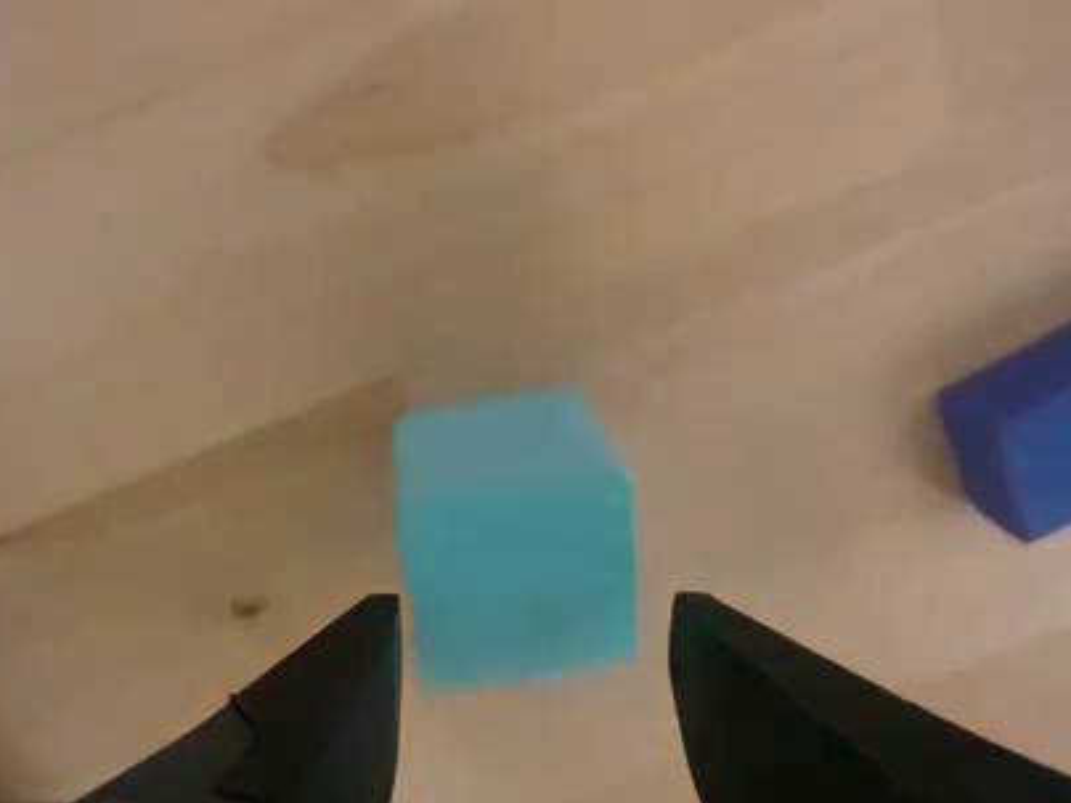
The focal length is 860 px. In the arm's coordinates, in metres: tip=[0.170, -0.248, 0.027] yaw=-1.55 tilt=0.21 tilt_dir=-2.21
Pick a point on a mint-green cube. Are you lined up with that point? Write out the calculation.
Mint-green cube: pixel (510, 539)
Going straight down, the gripper lands at: (500, 582)
Gap right in the picture: about 0.001 m
Gap up in the picture: about 0.006 m
Picture right, in the arm's axes = (cos(yaw), sin(yaw)) = (cos(-1.55), sin(-1.55)) = (0.021, -1.000)
Picture up, in the arm's axes = (-sin(yaw), cos(yaw)) = (1.000, 0.021)
Move = gap right * picture right + gap up * picture up = 0.001 * (0.021, -1.000) + 0.006 * (1.000, 0.021) = (0.006, -0.001) m
Goal = tip + move = (0.170, -0.248) + (0.006, -0.001) = (0.176, -0.249) m
Distance to move = sqrt(0.006^2 + (-0.001)^2) = 0.006 m
Lined up (within 0.02 m)? 0.006 < 0.02, so yes
